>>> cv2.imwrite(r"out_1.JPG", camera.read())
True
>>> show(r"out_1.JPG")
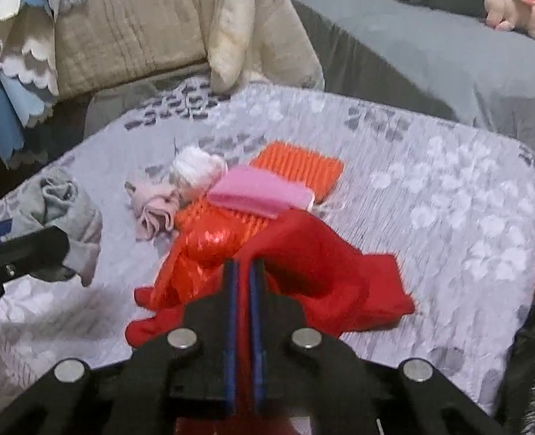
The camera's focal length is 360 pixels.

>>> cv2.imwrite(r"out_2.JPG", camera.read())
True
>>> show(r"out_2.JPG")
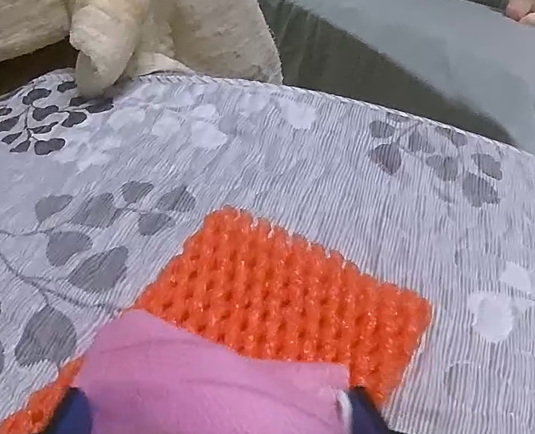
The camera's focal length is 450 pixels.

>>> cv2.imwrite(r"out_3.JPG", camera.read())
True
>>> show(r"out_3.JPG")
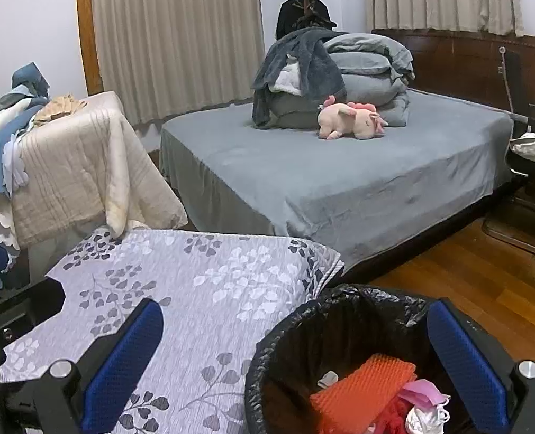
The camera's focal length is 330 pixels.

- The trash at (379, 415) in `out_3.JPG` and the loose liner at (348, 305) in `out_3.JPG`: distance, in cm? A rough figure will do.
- ~17 cm
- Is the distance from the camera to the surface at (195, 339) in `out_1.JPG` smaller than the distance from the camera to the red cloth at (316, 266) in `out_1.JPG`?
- yes
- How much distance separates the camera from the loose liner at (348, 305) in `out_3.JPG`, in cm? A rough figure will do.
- Roughly 45 cm.
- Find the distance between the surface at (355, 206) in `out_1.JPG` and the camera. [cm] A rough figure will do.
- Its depth is about 32 cm.
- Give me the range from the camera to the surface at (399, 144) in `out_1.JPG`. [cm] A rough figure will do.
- Estimated at 38 cm.
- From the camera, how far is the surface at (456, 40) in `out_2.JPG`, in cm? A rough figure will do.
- About 57 cm from the camera.
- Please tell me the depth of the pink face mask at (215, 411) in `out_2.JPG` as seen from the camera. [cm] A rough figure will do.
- It's roughly 9 cm from the lens.
